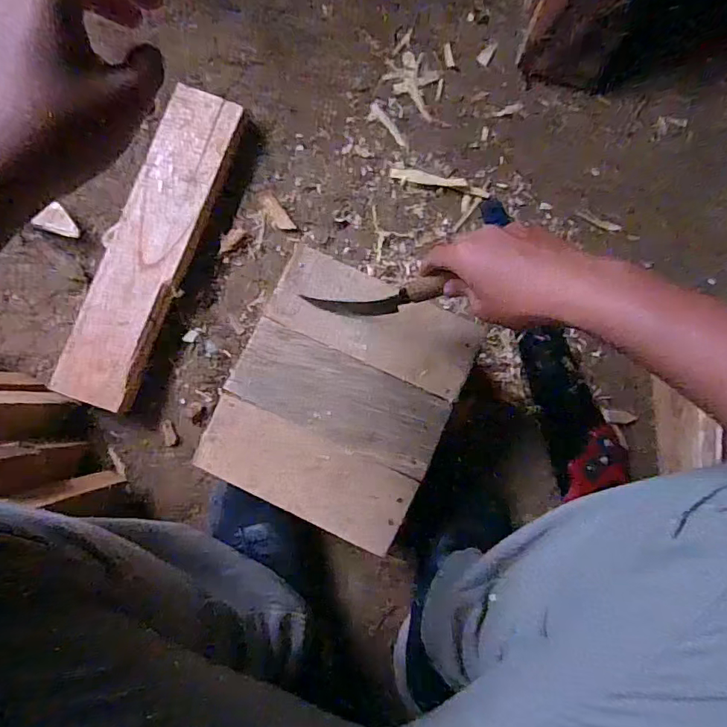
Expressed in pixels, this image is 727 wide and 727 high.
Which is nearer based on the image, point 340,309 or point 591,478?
point 340,309

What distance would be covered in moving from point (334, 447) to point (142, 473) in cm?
26.8

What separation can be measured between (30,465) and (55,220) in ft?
1.025

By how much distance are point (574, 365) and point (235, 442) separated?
1.452 feet

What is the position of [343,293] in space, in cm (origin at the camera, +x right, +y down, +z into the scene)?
(-2.3, -7.7, 53.7)

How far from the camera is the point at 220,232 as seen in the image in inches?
25.10

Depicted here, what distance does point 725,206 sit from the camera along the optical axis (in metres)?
0.598

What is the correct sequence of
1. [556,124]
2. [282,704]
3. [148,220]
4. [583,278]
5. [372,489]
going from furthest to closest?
[556,124], [148,220], [372,489], [282,704], [583,278]

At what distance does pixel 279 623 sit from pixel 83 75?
474 millimetres

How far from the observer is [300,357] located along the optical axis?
53.7cm

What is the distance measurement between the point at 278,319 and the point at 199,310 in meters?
0.162

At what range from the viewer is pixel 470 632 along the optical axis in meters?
0.483

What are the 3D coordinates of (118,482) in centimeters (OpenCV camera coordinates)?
(-30.2, 14.6, 59.7)

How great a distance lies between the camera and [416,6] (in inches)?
26.86

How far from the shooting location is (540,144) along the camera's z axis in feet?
2.213

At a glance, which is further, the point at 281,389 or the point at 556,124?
the point at 556,124

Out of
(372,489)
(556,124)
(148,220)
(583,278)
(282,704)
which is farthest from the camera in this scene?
(556,124)

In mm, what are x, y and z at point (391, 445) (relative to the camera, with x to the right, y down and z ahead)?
(30, 90, 527)

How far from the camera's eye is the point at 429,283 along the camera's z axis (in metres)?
0.463

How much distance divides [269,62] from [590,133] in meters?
0.456

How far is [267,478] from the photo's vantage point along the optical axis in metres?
0.531

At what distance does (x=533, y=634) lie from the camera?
0.416 m

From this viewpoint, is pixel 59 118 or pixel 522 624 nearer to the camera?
pixel 59 118
